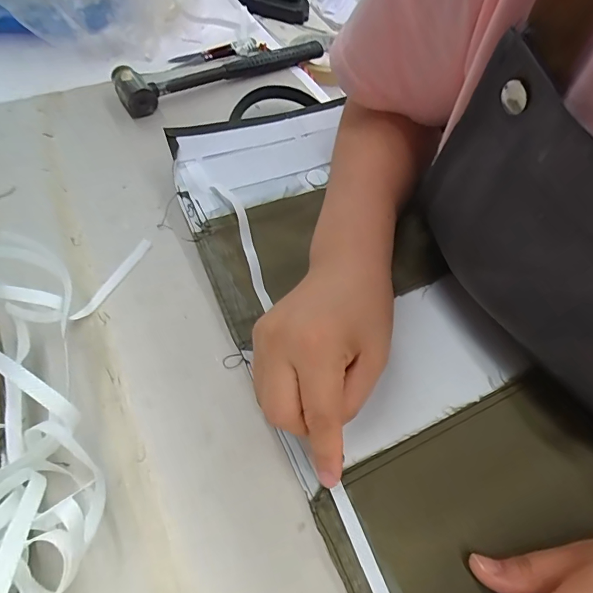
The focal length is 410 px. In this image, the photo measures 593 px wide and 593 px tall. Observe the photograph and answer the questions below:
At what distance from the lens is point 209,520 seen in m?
0.229

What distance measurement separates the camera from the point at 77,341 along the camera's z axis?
279 millimetres

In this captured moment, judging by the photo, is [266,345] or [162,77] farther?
[162,77]

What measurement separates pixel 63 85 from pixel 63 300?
398mm

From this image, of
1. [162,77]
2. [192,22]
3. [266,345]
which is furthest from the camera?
[192,22]

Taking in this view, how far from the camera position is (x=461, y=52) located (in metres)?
0.227

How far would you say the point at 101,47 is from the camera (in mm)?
467

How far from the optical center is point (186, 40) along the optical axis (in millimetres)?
516

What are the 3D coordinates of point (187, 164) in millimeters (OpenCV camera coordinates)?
(-94, -115, 356)

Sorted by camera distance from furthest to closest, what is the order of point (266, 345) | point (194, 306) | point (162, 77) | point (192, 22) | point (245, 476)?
point (192, 22), point (162, 77), point (194, 306), point (245, 476), point (266, 345)

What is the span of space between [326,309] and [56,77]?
49.8cm

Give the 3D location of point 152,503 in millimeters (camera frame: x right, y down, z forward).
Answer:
(-81, 117, 232)

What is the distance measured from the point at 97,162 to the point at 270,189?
17.3cm

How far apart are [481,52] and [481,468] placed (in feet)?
0.735

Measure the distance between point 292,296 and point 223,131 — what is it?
205 mm

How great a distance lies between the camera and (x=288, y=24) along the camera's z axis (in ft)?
1.936

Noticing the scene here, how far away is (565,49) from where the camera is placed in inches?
6.63

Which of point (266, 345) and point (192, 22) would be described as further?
point (192, 22)

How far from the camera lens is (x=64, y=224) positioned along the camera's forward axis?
0.338 m

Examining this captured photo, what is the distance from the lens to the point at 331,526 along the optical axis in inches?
8.94

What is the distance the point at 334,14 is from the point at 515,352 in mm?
574

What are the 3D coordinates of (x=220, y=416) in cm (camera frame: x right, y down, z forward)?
(-4.8, 7.6, 26.0)

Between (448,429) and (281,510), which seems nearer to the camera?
(281,510)
